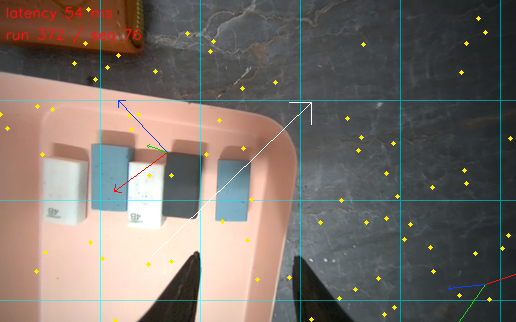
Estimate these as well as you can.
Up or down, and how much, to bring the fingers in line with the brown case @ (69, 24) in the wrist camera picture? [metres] up by 0.107 m
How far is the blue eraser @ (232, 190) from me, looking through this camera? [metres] 0.139 m
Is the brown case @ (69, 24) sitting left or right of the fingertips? left
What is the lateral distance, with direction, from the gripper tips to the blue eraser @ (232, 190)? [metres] left by 0.014 m
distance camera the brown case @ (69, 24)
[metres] 0.103 m
